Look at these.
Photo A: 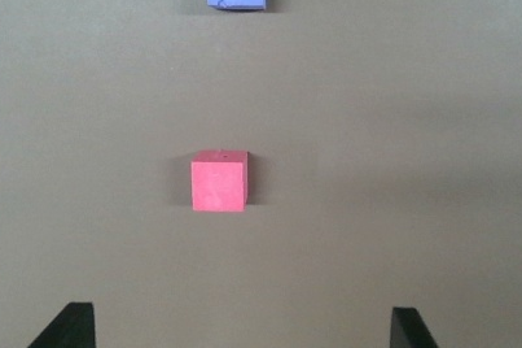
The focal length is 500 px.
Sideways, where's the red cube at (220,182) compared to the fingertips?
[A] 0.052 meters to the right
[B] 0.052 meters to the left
[B]

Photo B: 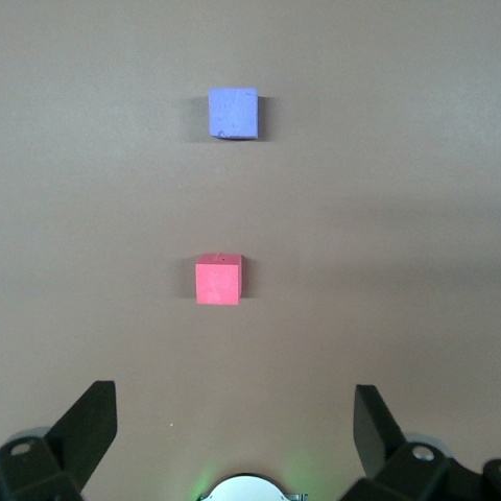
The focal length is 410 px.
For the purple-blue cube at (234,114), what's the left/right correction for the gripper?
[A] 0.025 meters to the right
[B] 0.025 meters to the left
[B]

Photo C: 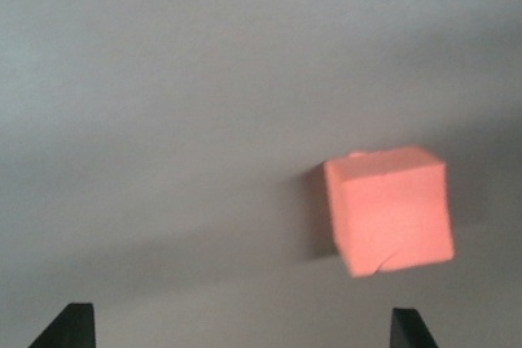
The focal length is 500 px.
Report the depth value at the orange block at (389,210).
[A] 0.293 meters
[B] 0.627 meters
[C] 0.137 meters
[A]

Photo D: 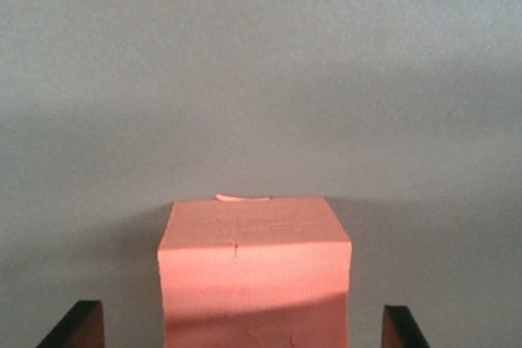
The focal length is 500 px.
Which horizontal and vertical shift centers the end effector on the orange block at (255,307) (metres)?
0.004 meters to the right, 0.012 meters up

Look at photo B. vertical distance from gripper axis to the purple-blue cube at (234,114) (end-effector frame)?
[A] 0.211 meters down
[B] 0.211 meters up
[B]

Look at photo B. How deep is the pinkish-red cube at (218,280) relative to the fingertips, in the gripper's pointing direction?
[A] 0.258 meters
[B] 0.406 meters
[B]

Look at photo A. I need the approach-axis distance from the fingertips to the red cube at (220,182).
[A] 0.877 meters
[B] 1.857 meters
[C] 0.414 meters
[C]

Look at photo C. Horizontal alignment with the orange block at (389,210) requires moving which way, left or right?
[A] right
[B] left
[A]

